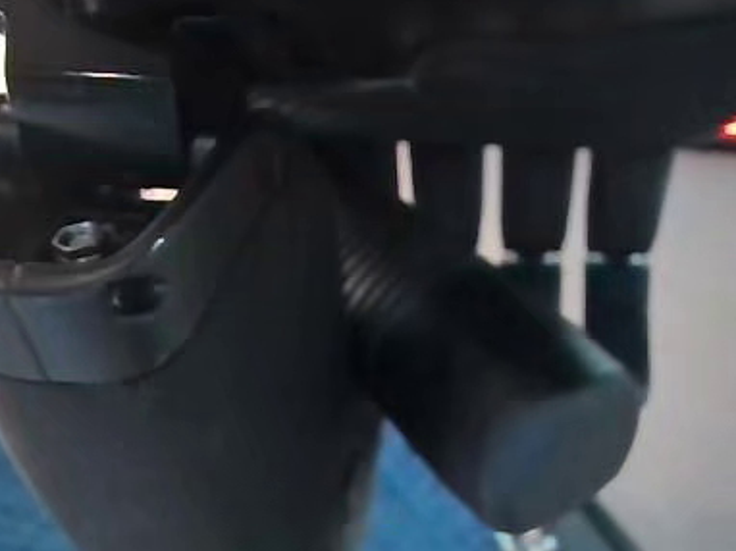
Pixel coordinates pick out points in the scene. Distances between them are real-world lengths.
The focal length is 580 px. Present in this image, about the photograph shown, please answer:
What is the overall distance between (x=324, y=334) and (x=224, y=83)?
31mm

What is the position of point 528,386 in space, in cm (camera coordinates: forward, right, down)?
(7.1, 2.0, 1.4)

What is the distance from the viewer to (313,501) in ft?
0.27

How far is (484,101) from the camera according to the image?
6.3 cm

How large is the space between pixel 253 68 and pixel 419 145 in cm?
3.4

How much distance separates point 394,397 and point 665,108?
5.0cm

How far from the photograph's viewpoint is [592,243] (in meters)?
0.10

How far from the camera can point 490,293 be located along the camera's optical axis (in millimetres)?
81

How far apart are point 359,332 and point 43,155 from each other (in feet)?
0.14

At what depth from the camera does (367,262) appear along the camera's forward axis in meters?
0.09

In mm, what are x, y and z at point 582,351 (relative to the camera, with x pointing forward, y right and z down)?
(74, 29, 10)

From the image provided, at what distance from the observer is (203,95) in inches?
2.57

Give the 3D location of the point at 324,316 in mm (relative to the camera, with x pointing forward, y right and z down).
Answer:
(78, -5, 6)

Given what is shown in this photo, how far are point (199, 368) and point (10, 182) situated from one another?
28 millimetres

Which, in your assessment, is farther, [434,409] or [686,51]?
[434,409]

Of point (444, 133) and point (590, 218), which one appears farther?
point (590, 218)

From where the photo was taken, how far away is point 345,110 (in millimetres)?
68

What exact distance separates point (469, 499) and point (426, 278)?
0.03m

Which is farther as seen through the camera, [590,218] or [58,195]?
[590,218]

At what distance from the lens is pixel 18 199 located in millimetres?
69

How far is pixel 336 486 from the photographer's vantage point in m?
0.08
